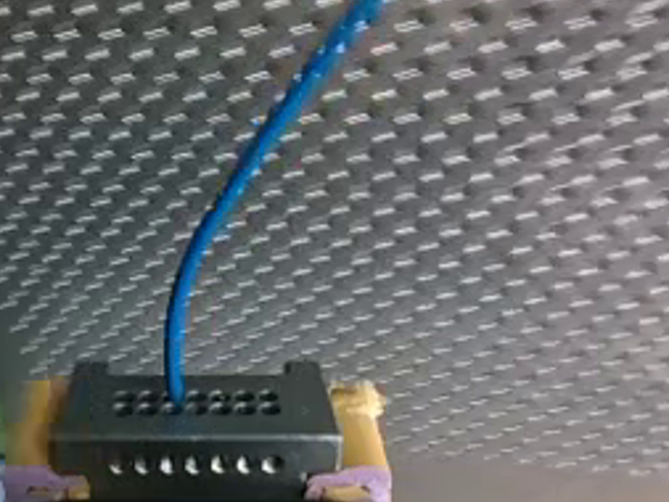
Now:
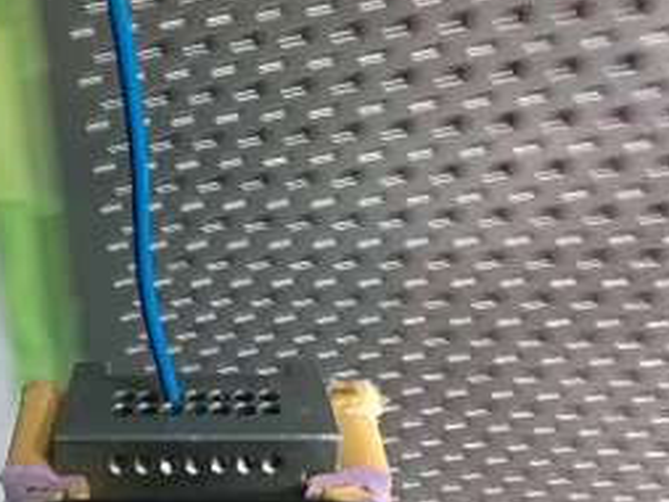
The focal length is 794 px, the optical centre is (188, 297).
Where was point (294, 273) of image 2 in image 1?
[72, 42]
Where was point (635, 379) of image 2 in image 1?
[421, 154]
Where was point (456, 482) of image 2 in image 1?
[262, 265]
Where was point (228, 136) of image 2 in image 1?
out of view
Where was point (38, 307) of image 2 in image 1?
out of view
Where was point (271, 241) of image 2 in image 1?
[40, 5]
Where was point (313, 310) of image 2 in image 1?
[97, 85]
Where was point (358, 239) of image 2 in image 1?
[129, 0]
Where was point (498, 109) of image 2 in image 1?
out of view
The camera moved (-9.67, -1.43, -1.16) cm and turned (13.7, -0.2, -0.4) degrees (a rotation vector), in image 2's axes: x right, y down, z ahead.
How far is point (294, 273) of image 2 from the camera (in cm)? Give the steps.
Same point in image 1: (72, 42)
Lens distortion: small
Without the rotation = (72, 42) rotated by (-13.7, 0.2, 0.4) degrees = (81, 239)
Parallax in x = 81 - 294 = -213 px
Pixels from centre = 81 - 188 = -107 px
Depth = (focal length * move right - pixels from centre * move ahead) / parallax = (794 * (-9.67) - (-107) * (-1.16)) / (-213) = (-7677.98 - 124.12) / (-213) = -7802.1 / (-213) = 36.6 cm
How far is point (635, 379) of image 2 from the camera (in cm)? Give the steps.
Same point in image 1: (421, 154)
Lens distortion: small
Without the rotation = (421, 154) rotated by (-13.7, 0.2, 0.4) degrees = (421, 347)
Parallax in x = 421 - 635 = -214 px
Pixels from centre = 421 - 188 = 233 px
Depth = (focal length * move right - pixels from centre * move ahead) / parallax = (794 * (-9.67) - 233 * (-1.16)) / (-214) = (-7677.98 - (-270.28)) / (-214) = -7407.7 / (-214) = 34.6 cm
